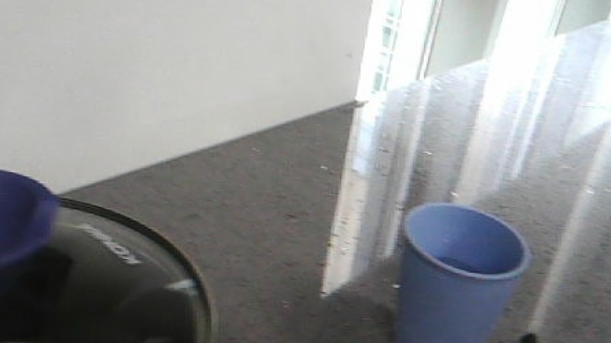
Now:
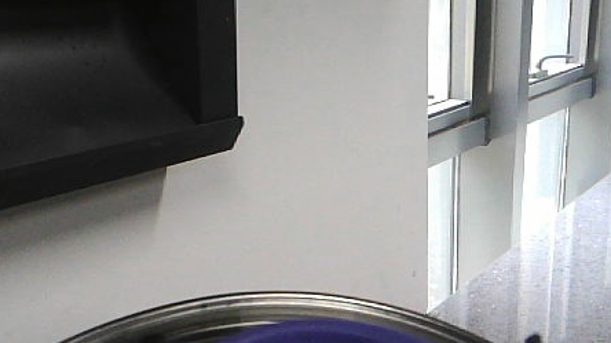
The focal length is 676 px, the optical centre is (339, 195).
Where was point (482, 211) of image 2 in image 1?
[454, 44]
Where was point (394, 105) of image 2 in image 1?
out of view
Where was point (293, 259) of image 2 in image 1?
out of view
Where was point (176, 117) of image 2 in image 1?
out of view
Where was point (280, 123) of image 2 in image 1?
out of view
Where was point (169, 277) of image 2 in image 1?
out of view
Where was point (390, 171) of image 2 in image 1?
out of view
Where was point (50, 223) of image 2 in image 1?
out of view
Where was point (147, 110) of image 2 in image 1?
out of view
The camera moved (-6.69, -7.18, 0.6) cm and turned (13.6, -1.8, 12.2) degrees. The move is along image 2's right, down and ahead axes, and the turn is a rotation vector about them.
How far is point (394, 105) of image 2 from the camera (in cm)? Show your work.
In image 1: out of view, so can't triangulate
Depth ~ 71.9 cm
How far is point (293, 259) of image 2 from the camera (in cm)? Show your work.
In image 1: out of view, so can't triangulate
Depth ~ 62.4 cm
